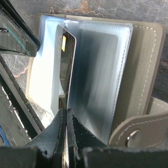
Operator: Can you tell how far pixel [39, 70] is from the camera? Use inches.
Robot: About 8.1in from the camera.
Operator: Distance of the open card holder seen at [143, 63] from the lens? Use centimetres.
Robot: 11.1cm.
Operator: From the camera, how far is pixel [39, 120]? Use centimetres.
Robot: Looks like 23.3cm.
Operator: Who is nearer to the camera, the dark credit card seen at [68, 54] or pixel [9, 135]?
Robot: The dark credit card seen at [68, 54] is the nearer one.
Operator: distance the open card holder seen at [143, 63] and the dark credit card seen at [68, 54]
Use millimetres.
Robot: It comes to 59mm.
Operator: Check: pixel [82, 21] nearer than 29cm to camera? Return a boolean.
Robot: True
